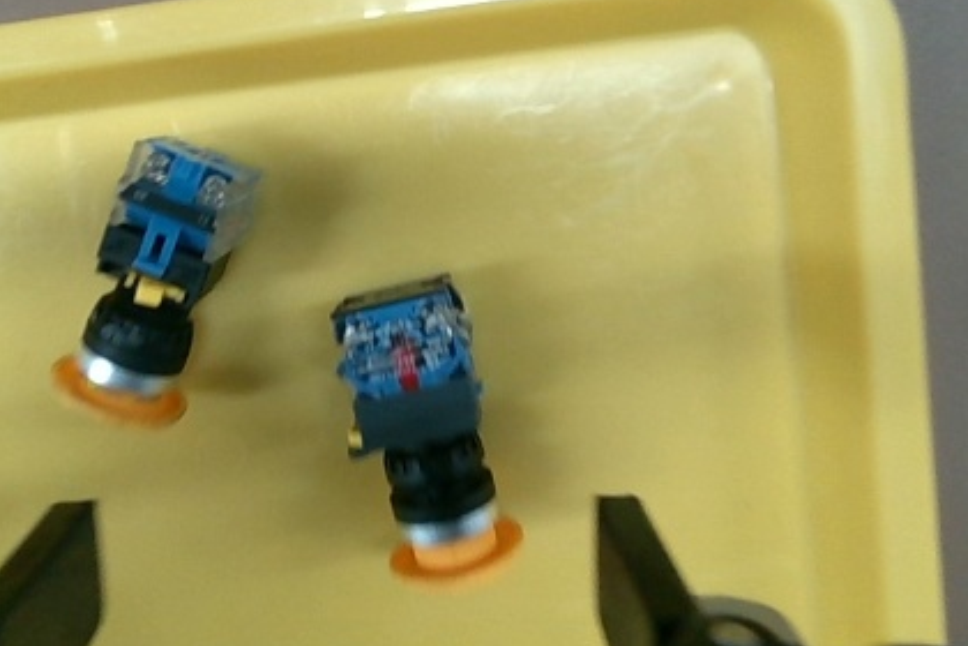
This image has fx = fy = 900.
**For the next grasp on the yellow tray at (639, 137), shift left or shift right?**
right

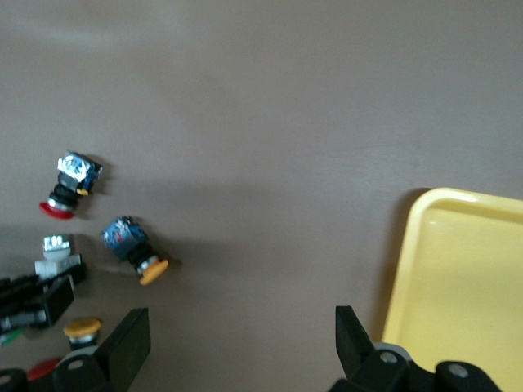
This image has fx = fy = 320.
**For the next grasp on the yellow tray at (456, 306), shift left or shift right?**
right

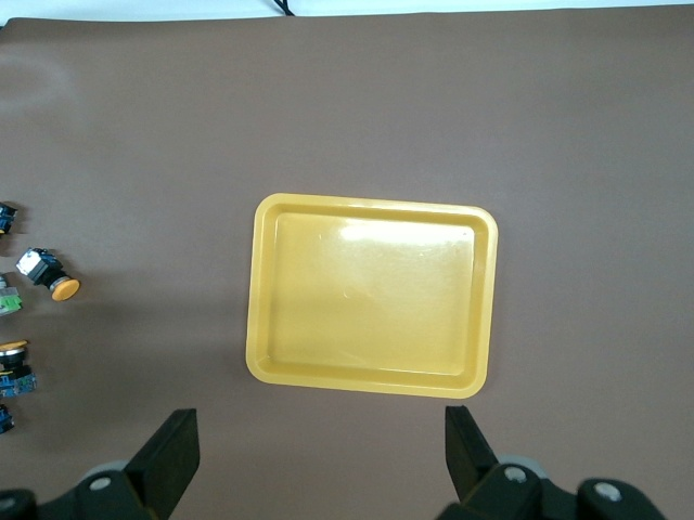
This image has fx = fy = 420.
**For the next grasp on the yellow tray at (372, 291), shift left or shift right?**
right

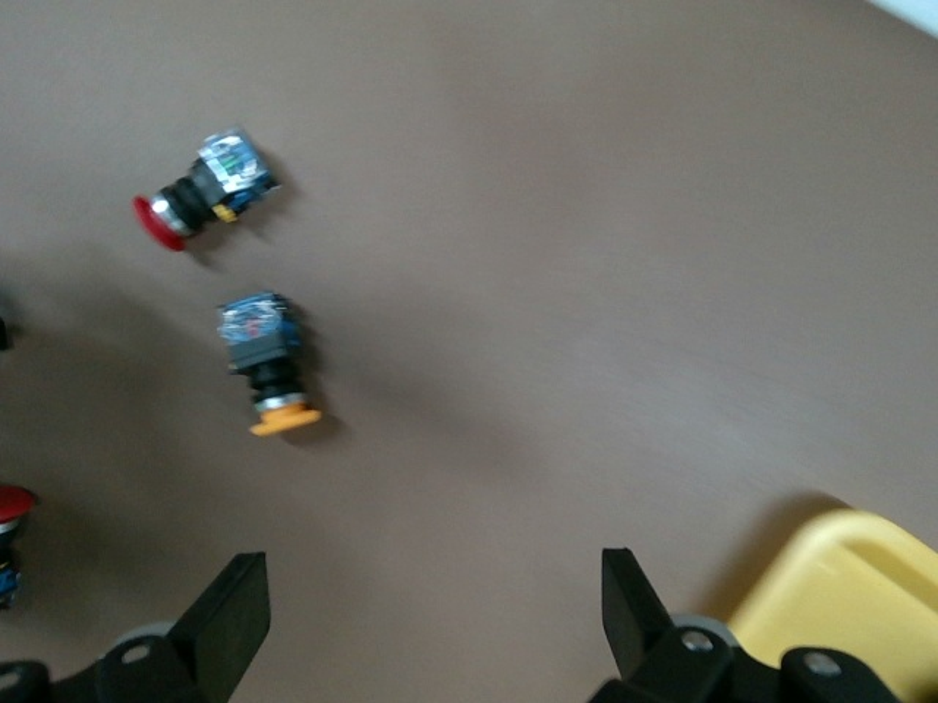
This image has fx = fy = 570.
**For the next grasp on the yellow tray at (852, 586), shift left or shift right?**
right

